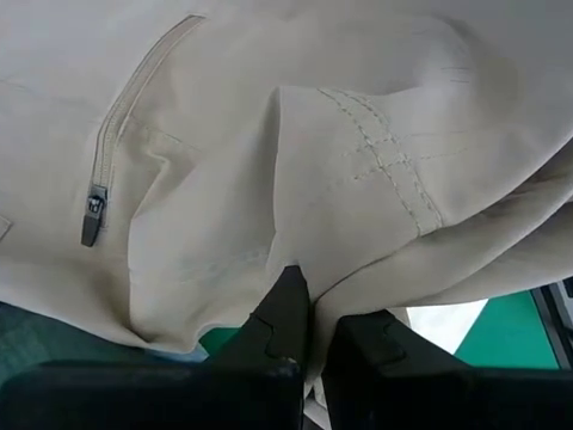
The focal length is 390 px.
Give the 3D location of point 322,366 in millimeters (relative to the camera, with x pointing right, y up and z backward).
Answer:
(8, -35, -89)

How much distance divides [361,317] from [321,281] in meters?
0.018

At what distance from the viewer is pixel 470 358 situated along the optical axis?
0.908ft

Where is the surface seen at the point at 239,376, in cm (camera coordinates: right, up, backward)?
(-0.4, -1.5, -3.4)

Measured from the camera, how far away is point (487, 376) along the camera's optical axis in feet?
0.116

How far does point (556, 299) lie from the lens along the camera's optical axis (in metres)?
0.288

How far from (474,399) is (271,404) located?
0.018m

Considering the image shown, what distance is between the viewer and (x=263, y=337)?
0.216 ft

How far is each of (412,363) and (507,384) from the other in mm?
25

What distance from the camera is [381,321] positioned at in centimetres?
7.3

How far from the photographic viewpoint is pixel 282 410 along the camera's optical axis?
36mm

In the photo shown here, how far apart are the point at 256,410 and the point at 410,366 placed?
3.1 centimetres

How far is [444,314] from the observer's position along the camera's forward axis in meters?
0.274

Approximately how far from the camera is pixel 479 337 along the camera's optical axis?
0.279 metres

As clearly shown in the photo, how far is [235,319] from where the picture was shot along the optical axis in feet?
0.595

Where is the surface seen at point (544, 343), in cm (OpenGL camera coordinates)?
(18.4, -9.2, -28.4)
